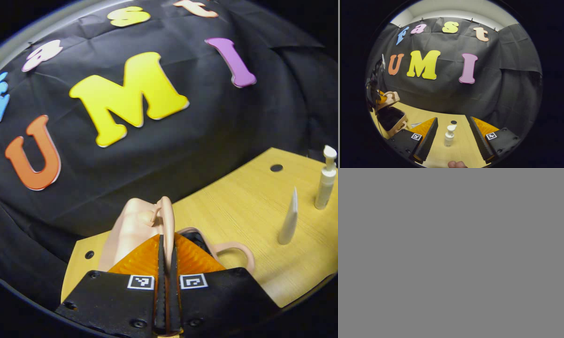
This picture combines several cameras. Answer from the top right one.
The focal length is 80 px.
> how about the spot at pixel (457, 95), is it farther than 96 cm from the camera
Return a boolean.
False
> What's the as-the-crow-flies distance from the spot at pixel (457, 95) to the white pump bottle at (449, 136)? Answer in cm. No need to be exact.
approx 50 cm
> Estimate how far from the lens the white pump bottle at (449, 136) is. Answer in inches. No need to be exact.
I'd estimate 11 in.
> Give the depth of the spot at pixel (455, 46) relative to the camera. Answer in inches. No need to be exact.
Approximately 27 in.
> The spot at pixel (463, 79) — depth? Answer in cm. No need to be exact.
It's about 72 cm away.
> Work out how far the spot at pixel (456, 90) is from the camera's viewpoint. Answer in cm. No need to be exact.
About 73 cm.
